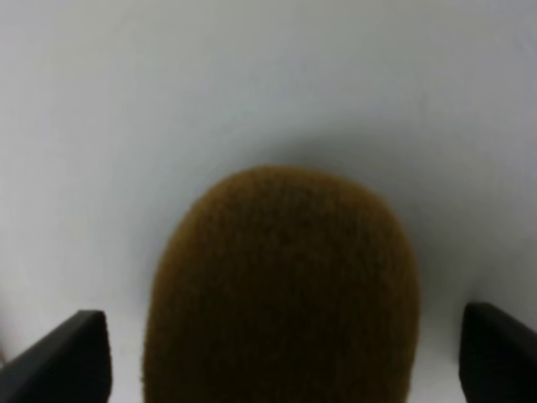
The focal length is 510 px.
Question: With depth held fixed, what translation aligns the gripper with the fuzzy brown kiwi at x=286, y=297, in centimetres?
Answer: right by 0.1 / up by 1.4

